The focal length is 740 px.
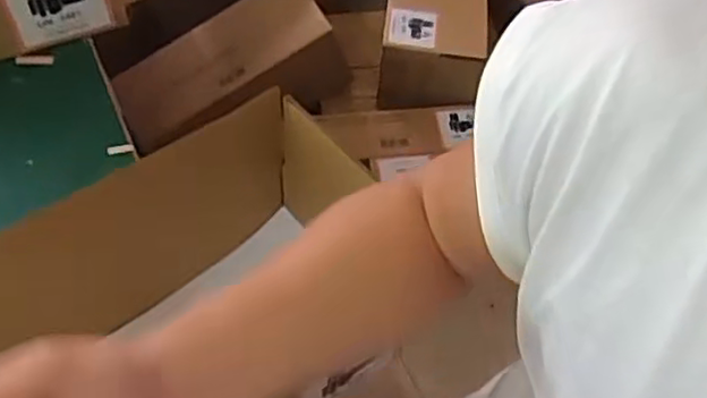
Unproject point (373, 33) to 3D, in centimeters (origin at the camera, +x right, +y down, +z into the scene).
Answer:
(5.0, -41.8, 186.1)

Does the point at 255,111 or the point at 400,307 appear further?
the point at 255,111

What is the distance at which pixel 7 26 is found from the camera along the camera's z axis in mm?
918

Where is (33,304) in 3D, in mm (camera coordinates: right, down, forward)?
(-262, 86, 622)

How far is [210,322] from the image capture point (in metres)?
0.390

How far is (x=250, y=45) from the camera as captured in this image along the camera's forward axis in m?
1.623

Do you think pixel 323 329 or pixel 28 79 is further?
pixel 28 79

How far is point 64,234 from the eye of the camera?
0.604 metres

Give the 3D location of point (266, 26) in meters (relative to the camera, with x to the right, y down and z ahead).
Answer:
(-0.190, -0.378, 1.621)

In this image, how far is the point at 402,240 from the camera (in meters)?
0.442

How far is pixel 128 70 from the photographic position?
1.760 metres

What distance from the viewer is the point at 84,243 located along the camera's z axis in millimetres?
627

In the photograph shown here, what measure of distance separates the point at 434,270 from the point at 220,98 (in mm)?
1240

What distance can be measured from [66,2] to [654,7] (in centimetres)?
82.9

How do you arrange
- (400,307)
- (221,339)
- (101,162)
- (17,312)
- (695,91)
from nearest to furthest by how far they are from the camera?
1. (695,91)
2. (221,339)
3. (400,307)
4. (17,312)
5. (101,162)

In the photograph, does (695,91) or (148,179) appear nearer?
(695,91)

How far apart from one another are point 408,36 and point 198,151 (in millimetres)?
1010

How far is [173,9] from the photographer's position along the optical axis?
183.1 cm

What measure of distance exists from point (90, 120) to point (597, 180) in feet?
2.571

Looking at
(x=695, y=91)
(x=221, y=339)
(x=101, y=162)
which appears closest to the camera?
(x=695, y=91)

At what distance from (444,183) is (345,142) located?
1122 mm

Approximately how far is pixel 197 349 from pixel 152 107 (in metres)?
1.406

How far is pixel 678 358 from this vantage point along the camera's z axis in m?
0.243
